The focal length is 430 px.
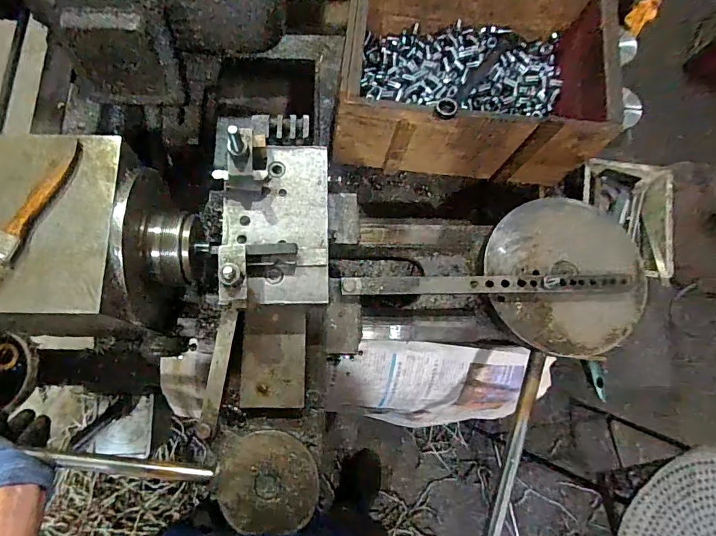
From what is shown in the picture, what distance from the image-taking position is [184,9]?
0.48 m

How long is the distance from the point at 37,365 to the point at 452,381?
1.841ft

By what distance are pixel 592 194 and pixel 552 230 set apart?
0.704ft

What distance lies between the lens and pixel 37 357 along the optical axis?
0.53 meters

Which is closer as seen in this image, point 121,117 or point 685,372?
point 121,117

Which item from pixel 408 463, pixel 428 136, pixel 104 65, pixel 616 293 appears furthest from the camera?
pixel 408 463

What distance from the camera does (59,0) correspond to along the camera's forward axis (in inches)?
16.95

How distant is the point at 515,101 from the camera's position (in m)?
0.68

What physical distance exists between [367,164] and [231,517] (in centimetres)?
50.1

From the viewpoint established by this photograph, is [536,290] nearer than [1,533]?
No

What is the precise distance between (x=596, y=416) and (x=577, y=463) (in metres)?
0.15

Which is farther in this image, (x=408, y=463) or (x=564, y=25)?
(x=408, y=463)

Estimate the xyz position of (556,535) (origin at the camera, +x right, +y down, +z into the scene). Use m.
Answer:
(0.555, 0.758, 1.268)

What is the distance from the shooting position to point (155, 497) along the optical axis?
106.0cm

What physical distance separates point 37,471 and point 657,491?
0.81 m

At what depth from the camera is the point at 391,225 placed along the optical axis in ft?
1.80

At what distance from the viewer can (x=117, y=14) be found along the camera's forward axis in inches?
17.20

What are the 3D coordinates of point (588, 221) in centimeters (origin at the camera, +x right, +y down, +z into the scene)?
(26.8, -5.4, 54.0)

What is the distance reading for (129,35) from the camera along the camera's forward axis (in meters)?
0.45

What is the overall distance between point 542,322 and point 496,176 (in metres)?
0.26

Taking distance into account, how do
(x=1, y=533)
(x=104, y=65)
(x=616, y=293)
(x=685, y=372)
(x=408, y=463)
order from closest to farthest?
(x=1, y=533), (x=104, y=65), (x=616, y=293), (x=408, y=463), (x=685, y=372)

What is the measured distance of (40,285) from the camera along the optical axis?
32.0 cm

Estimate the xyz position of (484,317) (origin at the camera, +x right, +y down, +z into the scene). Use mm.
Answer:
(150, 60, 536)
